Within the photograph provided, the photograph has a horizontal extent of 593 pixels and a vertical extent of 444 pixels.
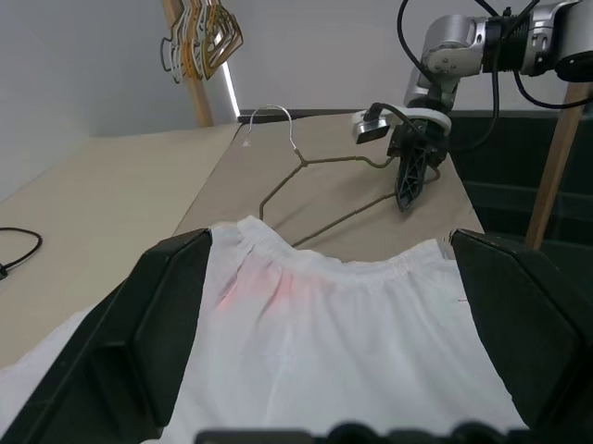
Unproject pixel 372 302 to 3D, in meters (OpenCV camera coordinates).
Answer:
(0.070, 0.074, 0.333)

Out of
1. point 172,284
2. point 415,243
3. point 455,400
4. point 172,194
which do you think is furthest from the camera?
point 172,194

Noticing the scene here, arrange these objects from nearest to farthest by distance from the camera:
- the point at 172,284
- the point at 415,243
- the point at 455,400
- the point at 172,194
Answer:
the point at 172,284 → the point at 455,400 → the point at 415,243 → the point at 172,194

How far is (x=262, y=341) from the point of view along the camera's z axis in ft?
1.041

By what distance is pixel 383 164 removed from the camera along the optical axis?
553mm

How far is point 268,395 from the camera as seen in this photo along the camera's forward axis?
0.916 feet

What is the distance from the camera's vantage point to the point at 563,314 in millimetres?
63

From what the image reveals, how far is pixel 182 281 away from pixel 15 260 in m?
0.568

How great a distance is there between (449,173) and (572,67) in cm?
18.8

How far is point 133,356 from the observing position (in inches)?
2.39

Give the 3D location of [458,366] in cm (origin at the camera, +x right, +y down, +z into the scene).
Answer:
(12.3, 11.0, 27.4)

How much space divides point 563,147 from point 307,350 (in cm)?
70.1

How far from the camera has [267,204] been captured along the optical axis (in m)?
0.520

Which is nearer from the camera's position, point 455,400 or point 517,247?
point 517,247

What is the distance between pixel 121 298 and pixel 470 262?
0.084 m

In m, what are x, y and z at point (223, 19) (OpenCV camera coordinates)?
(-0.146, -0.413, 0.740)

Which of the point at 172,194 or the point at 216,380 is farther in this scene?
the point at 172,194

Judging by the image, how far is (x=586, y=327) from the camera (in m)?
0.060

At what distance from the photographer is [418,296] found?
327 millimetres

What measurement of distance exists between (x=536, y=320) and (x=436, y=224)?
37.3 cm

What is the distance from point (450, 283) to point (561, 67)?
24.1cm

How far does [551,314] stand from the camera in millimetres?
65

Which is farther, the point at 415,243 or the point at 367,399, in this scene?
the point at 415,243
